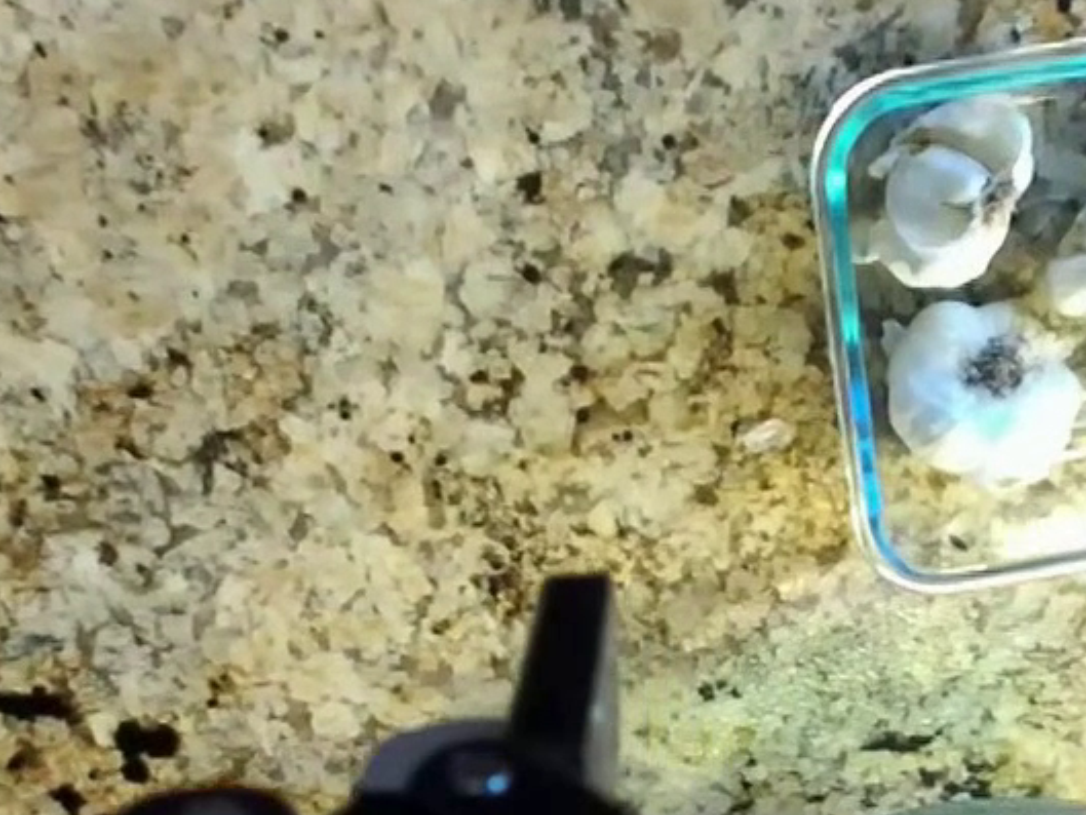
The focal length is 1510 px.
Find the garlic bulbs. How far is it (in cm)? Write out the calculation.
Location: (959, 411)
Endpoints: (887, 393), (1082, 393)
Size in pixels = 1082 - 887 = 195 px
Physical size ≈ 6.3 cm
Depth = focal length * physical size / size in pixels = 1510 * 6.3 / 195 = 48.8 cm
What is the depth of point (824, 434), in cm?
52.5
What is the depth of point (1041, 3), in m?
0.471
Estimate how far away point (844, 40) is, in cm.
47.0
